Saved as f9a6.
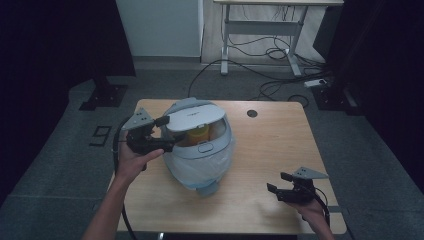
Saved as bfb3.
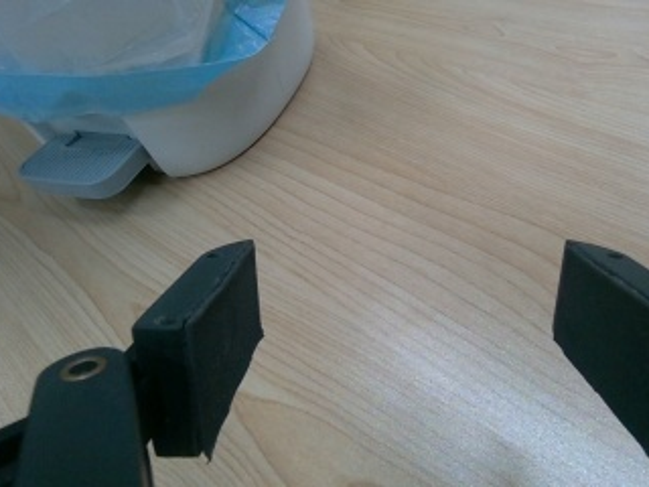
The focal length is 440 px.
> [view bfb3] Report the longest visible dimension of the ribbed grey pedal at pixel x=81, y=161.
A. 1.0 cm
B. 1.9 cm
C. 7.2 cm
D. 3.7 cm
C
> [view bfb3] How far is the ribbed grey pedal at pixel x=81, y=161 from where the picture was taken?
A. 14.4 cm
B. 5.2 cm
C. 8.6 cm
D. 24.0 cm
D
